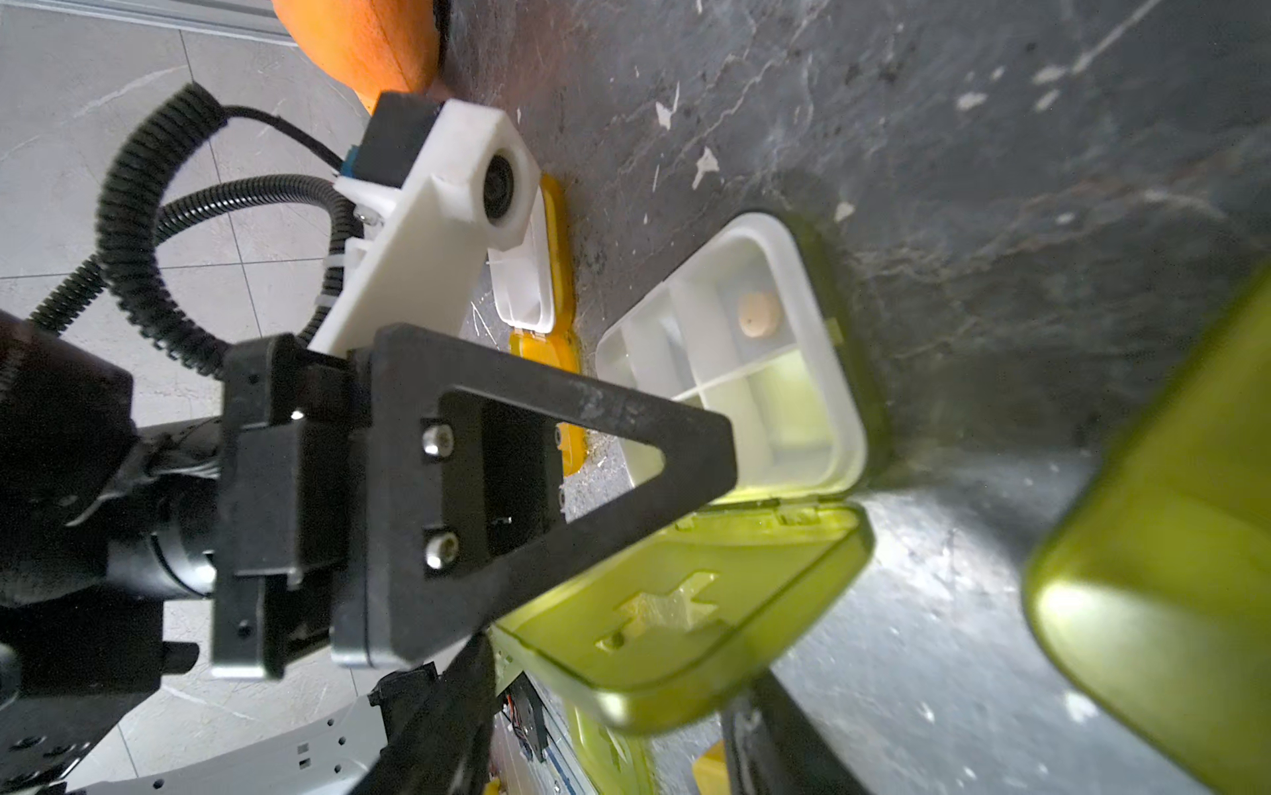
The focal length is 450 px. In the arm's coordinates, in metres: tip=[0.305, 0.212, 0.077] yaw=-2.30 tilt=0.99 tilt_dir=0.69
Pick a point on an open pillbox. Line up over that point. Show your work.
Open pillbox: at (743, 359)
Where the gripper would land: (813, 538)
Gap right in the image ≈ -0.024 m
Gap up in the image ≈ 0.047 m
Image right, in the arm's axes = (cos(yaw), sin(yaw)) = (cos(-2.30), sin(-2.30)) = (-0.666, -0.746)
Image up, in the arm's axes = (-sin(yaw), cos(yaw)) = (0.746, -0.666)
Move = gap right * image right + gap up * image up = -0.024 * (-0.666, -0.746) + 0.047 * (0.746, -0.666) = (0.051, -0.013) m
Goal = tip + move = (0.305, 0.212) + (0.051, -0.013) = (0.356, 0.199) m
Distance to move = sqrt(0.051^2 + (-0.013)^2) = 0.053 m
Lined up to begin with (within 0.02 m)? 0.053 >= 0.02, so no
